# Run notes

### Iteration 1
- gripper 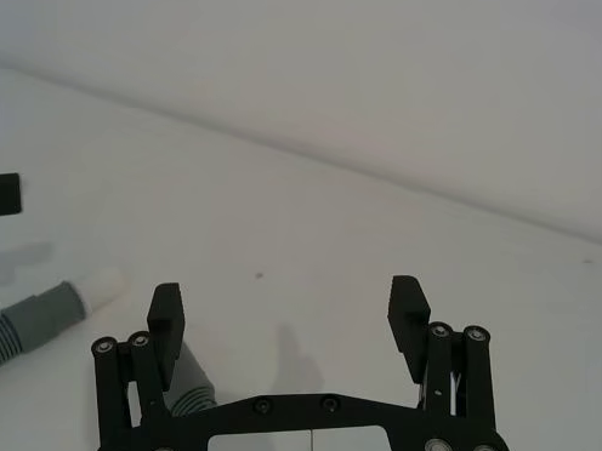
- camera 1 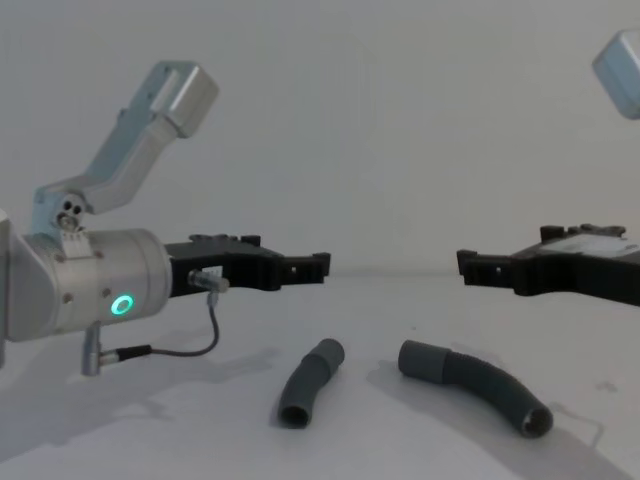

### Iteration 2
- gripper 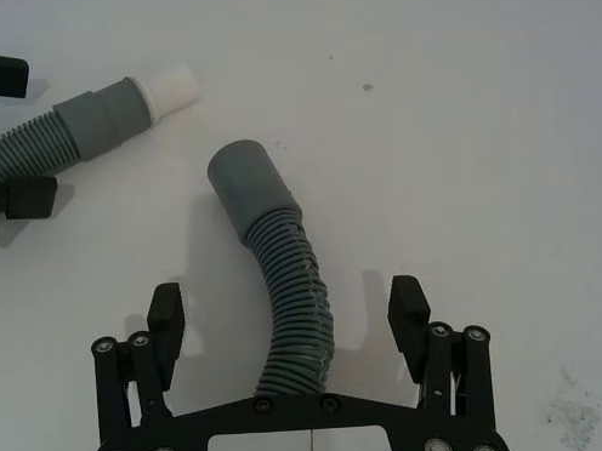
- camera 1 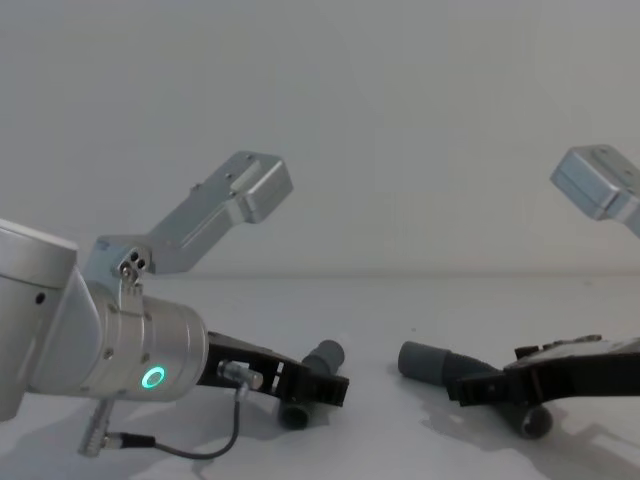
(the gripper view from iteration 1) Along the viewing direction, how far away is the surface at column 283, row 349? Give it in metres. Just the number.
0.285
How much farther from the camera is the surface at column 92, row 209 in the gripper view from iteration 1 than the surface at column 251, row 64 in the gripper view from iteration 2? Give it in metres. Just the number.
0.112
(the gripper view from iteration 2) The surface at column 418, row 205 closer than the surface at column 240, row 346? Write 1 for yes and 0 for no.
0
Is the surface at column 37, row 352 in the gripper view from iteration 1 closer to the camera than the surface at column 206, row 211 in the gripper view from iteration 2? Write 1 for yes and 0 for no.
0
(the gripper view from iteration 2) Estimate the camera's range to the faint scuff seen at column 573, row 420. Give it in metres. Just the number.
0.158
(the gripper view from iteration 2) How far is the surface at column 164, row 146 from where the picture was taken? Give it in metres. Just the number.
0.205
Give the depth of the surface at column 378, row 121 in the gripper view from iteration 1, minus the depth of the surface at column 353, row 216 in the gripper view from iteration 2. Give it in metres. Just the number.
0.227
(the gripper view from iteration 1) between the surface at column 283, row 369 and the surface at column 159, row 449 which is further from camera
surface at column 283, row 369
